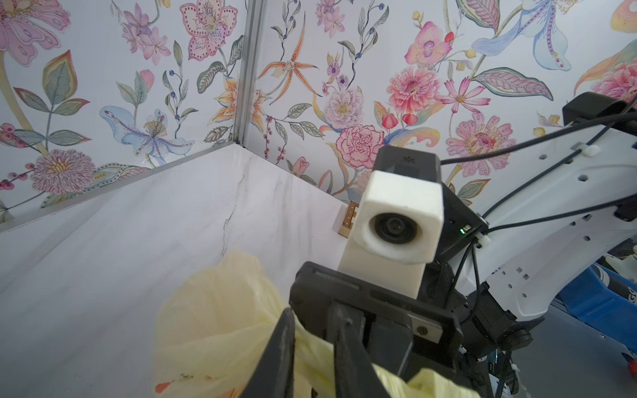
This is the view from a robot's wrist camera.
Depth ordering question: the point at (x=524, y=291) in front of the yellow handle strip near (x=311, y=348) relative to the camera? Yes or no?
No.
